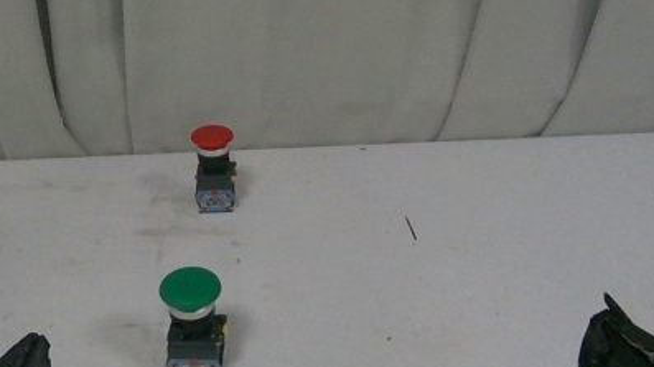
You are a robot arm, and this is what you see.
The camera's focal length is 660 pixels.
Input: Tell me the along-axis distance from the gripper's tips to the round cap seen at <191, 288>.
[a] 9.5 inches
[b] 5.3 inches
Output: [a] 9.5 inches
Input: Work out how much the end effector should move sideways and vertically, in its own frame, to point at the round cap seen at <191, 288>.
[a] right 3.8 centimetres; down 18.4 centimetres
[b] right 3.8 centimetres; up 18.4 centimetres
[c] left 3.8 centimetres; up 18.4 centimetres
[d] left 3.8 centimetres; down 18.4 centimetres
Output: [d] left 3.8 centimetres; down 18.4 centimetres
